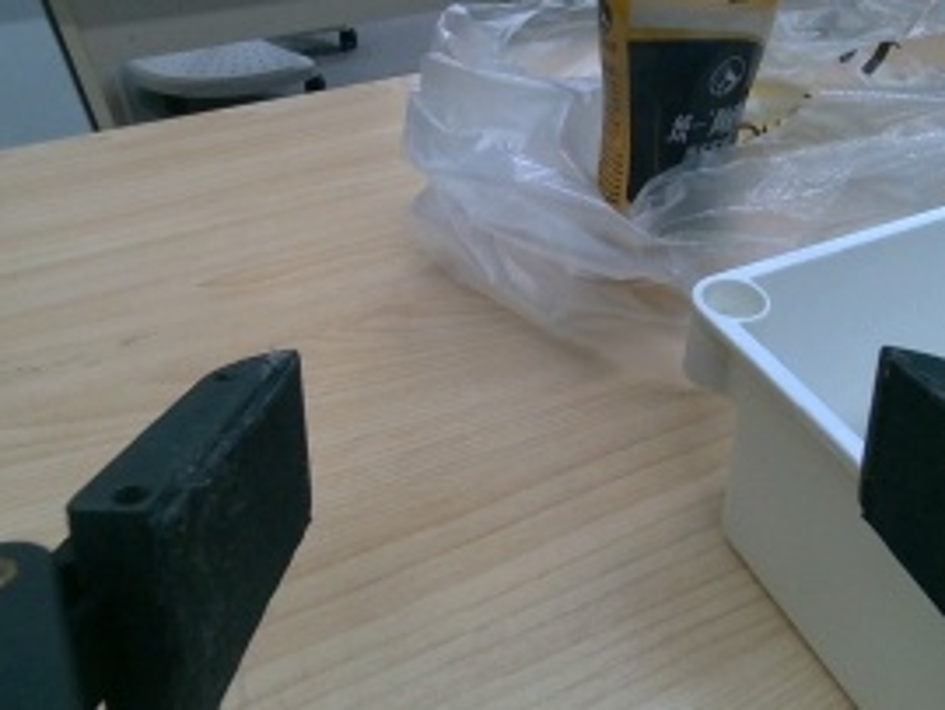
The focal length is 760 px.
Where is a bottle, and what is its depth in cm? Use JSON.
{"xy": [684, 64], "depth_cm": 24.0}
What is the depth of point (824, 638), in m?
0.194
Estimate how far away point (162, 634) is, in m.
0.066
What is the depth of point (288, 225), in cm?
36.3
